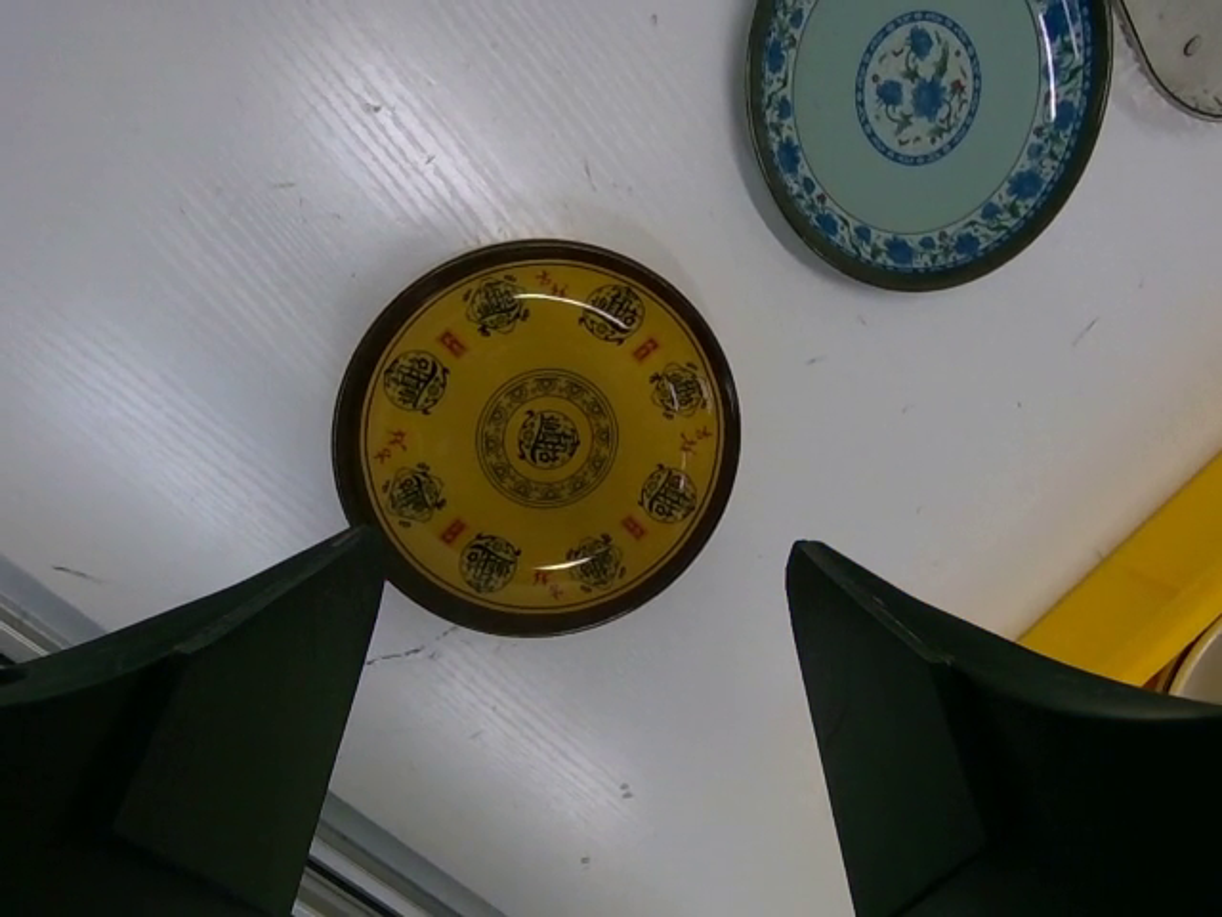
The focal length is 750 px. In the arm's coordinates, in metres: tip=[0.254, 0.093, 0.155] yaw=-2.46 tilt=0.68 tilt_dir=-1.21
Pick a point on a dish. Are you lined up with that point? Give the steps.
Dish: at (537, 411)
Where the gripper would land if lowered vertically: (504, 421)
Gap right in the image ≈ 0.012 m
Gap up in the image ≈ 0.003 m
Image right, in the arm's axes = (cos(yaw), sin(yaw)) = (cos(-2.46), sin(-2.46)) = (-0.777, -0.630)
Image up, in the arm's axes = (-sin(yaw), cos(yaw)) = (0.630, -0.777)
Move = gap right × image right + gap up × image up = 0.012 × (-0.777, -0.630) + 0.003 × (0.630, -0.777) = (-0.007, -0.010) m
Target = tip + move = (0.254, 0.093) + (-0.007, -0.010) = (0.247, 0.083) m
Distance to move = √((-0.007)² + (-0.010)²) = 0.012 m
Lined up (within 0.02 m)? 0.012 < 0.02, so yes
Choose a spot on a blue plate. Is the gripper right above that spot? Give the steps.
Blue plate: at (927, 134)
Where the gripper would land if lowered vertically: (504, 421)
Gap right in the image ≈ 0.165 m
Gap up in the image ≈ 0.108 m
Image right, in the arm's axes = (cos(yaw), sin(yaw)) = (cos(-2.46), sin(-2.46)) = (-0.777, -0.630)
Image up, in the arm's axes = (-sin(yaw), cos(yaw)) = (0.630, -0.777)
Move = gap right × image right + gap up × image up = 0.165 × (-0.777, -0.630) + 0.108 × (0.630, -0.777) = (-0.060, -0.188) m
Target = tip + move = (0.254, 0.093) + (-0.060, -0.188) = (0.194, -0.095) m
Distance to move = √((-0.060)² + (-0.188)²) = 0.197 m
Lined up (within 0.02 m)? 0.197 ≥ 0.02, so no
